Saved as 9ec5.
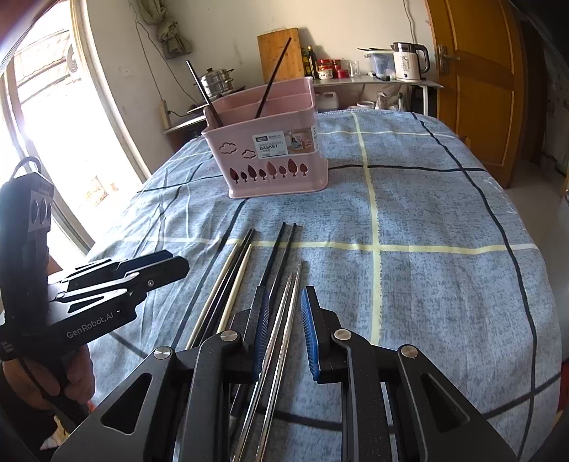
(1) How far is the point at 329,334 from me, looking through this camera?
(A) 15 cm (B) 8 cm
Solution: B
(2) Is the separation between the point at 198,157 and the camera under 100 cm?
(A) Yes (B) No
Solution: A
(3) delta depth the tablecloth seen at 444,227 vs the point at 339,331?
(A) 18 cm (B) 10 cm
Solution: B
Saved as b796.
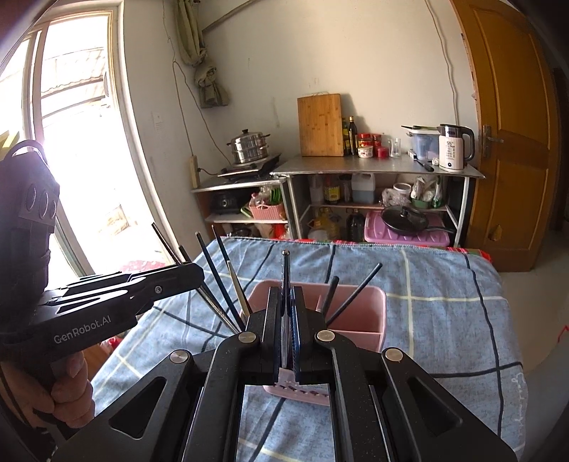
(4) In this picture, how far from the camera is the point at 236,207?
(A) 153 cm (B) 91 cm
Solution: A
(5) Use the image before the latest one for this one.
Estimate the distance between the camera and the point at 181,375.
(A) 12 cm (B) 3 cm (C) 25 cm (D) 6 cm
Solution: D
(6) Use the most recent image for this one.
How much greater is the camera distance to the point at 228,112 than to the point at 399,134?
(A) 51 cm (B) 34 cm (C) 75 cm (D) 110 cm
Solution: B
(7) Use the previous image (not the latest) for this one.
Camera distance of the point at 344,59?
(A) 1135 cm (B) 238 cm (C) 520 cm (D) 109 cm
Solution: D
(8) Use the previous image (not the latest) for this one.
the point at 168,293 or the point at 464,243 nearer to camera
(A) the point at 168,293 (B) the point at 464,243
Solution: B
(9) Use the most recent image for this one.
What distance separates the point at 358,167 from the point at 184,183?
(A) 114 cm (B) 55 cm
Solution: A
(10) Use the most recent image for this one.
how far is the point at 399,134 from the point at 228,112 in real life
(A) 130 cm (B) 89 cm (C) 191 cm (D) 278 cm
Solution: A
